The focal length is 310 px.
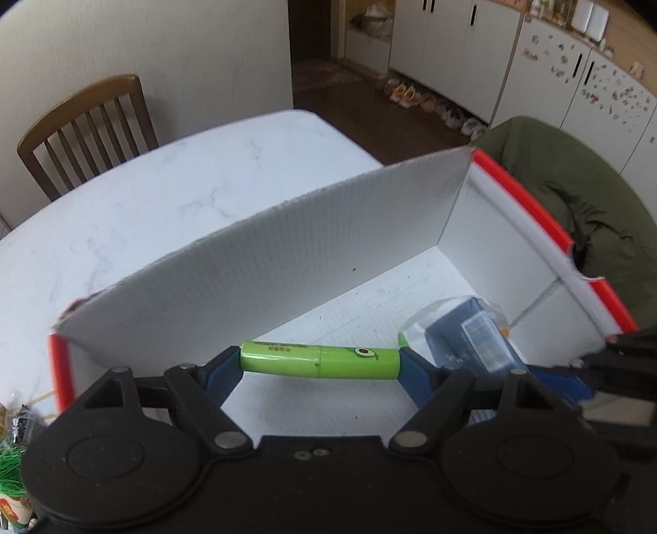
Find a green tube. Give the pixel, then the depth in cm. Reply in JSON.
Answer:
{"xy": [320, 360], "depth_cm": 14.3}

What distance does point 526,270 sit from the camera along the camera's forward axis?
0.179 metres

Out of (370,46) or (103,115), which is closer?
(103,115)

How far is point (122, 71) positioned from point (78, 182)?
0.394m

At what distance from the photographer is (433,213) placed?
0.716 feet

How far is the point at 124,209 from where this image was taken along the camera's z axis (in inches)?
11.67

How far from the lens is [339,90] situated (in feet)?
6.539

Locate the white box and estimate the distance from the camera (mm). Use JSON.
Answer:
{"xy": [288, 263], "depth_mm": 176}

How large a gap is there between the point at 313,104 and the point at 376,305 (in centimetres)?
203.0

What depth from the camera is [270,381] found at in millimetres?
203

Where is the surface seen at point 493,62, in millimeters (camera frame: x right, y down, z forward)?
(960, -1226, 1192)

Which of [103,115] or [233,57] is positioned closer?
[103,115]

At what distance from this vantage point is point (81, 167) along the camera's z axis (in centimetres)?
72.2

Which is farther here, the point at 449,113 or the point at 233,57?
the point at 449,113

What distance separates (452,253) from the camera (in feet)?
0.823

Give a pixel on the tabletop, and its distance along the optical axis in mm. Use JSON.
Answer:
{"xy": [156, 193], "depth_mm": 307}

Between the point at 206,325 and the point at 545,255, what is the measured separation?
0.217 meters

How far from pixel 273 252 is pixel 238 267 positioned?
2.0 cm

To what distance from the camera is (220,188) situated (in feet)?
1.011

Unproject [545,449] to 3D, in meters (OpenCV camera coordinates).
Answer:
(0.049, 0.037, 0.046)
